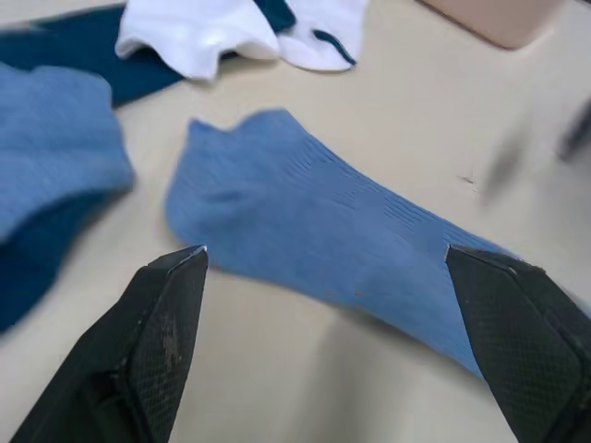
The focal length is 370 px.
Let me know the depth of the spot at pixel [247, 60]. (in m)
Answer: 0.233
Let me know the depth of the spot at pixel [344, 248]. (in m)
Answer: 0.158
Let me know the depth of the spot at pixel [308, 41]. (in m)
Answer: 0.258
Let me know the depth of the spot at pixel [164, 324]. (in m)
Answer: 0.069
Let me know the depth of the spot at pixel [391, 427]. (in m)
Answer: 0.122
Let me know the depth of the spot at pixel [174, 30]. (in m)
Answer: 0.215
